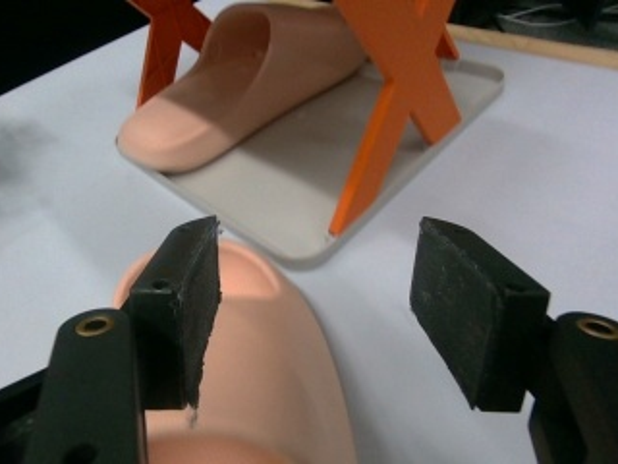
Along the camera's viewing axis, the point at (246, 105) is 33.1 cm out.
The distance from the camera to the point at (379, 414) is 19.3 cm.
Between the point at (506, 343) and the point at (236, 232), the one more in the foreground is the point at (506, 343).
The depth of the point at (381, 327) is 22.3 cm.
When the point at (456, 31) and the point at (394, 103) are compared by camera distance, the farther is the point at (456, 31).
